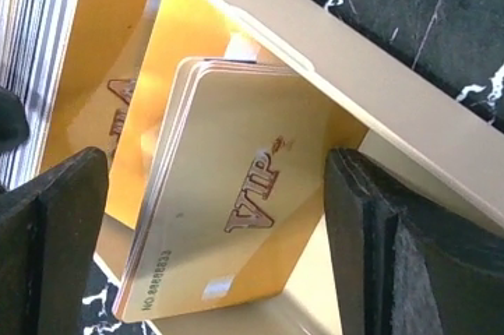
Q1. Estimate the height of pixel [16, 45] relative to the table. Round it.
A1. approximately 6 centimeters

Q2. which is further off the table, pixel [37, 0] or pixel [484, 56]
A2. pixel [37, 0]

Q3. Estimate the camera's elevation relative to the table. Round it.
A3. approximately 14 centimeters

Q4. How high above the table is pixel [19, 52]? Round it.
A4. approximately 6 centimeters

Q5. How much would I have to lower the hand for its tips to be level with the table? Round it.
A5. approximately 3 centimeters

